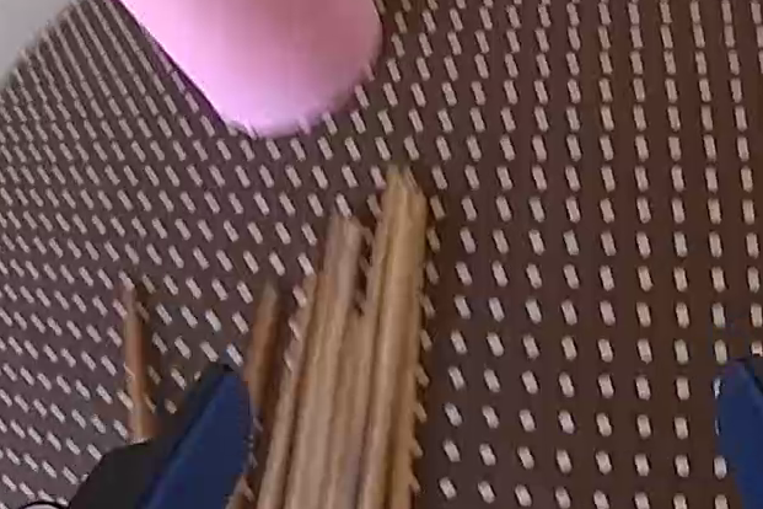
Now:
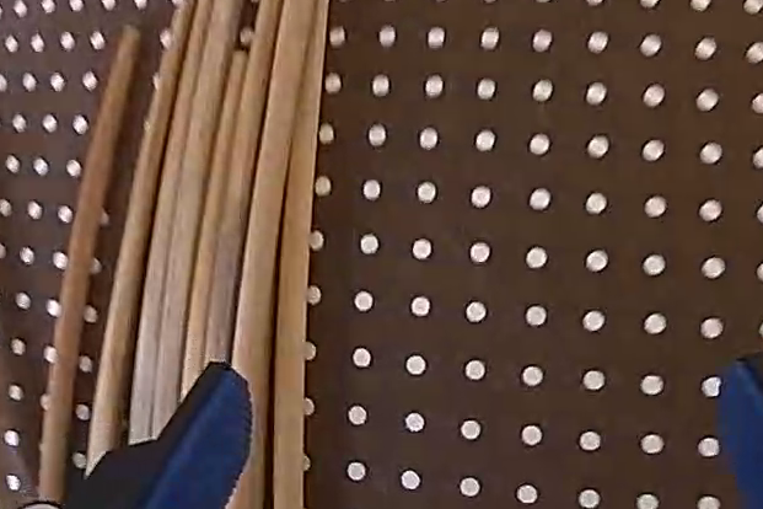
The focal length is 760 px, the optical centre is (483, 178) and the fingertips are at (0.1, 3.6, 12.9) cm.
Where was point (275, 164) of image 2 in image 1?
[386, 395]
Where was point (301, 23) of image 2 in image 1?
[402, 294]
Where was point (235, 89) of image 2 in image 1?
[354, 338]
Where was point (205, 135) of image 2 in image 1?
[335, 374]
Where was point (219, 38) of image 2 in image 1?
[341, 302]
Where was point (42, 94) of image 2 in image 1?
[199, 327]
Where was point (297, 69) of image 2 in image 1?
[401, 333]
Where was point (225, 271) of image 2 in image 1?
[351, 470]
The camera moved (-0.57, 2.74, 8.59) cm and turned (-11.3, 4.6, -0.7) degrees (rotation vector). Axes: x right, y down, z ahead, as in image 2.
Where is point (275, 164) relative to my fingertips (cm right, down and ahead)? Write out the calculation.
Same point in image 1: (386, 395)
Lens distortion: too large to triangulate
Depth by eye ≈ 17.7 cm
Right of the camera ≈ -5.0 cm
Down from the camera ≈ -0.3 cm
From the fingertips = (right, down, depth) − fingertips = (-5.0, -0.3, 17.7) − (0.1, 3.6, 12.9) = (-5.1, -3.9, 4.8) cm
Would closing now pinch that exact spot? no
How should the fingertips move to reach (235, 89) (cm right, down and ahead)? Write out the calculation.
Same point in image 1: (354, 338)
Lens distortion: too large to triangulate
Depth by eye ≈ 18.3 cm
Right of the camera ≈ -6.3 cm
Down from the camera ≈ -2.2 cm
From the fingertips = (right, down, depth) − fingertips = (-6.3, -2.2, 18.3) − (0.1, 3.6, 12.9) = (-6.4, -5.8, 5.4) cm
Would closing now pinch that exact spot? no
